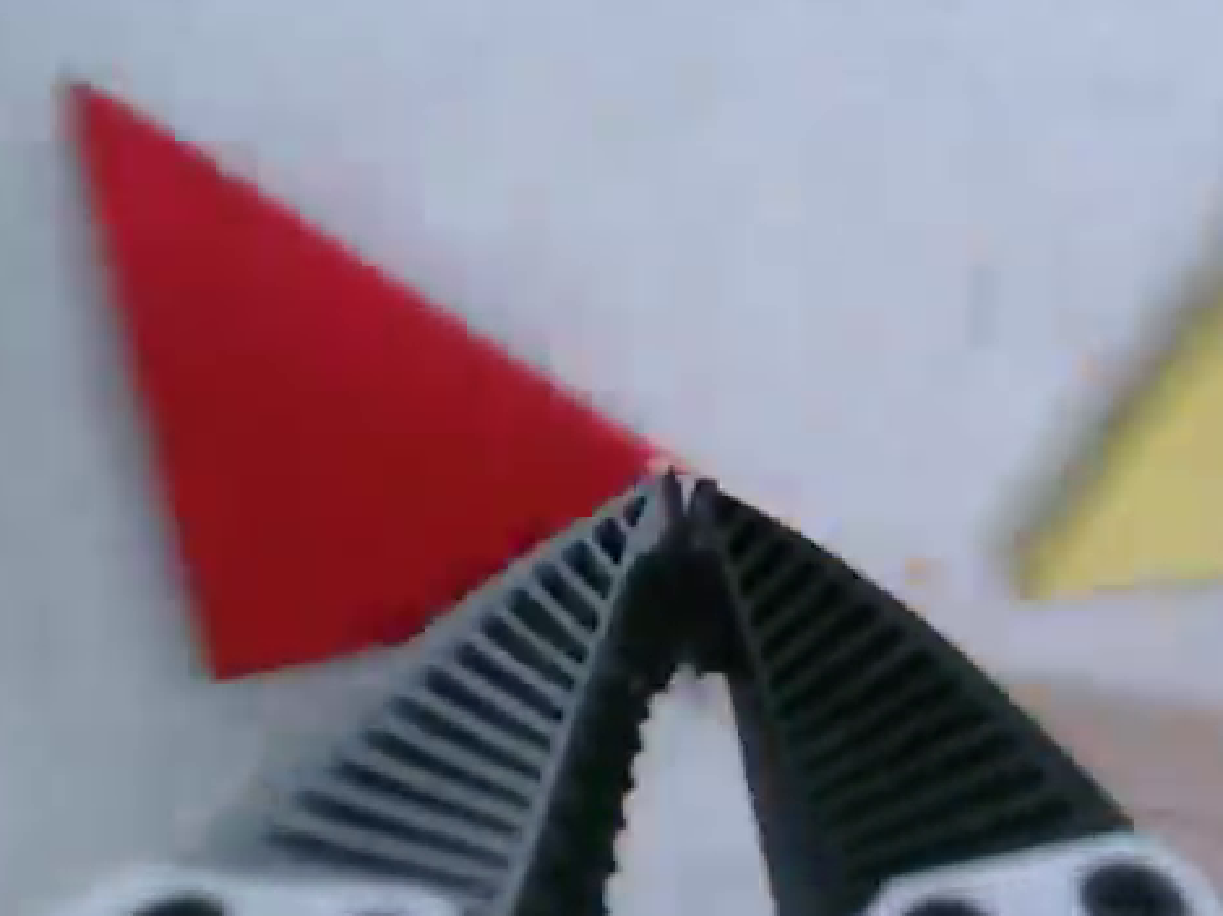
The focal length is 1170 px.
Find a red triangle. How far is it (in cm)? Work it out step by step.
Location: (319, 416)
Edge pixels: (177, 566), (372, 267)
Span in the image = sqrt((372 - 177)**2 + (566 - 267)**2) = 357 px
True span ~ 3.9 cm
Depth = focal length * true span / span in the image = 1170 * 3.9 / 357 = 12.8 cm
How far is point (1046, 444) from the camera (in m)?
0.152
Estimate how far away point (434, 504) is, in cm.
13.6
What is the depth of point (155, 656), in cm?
13.4
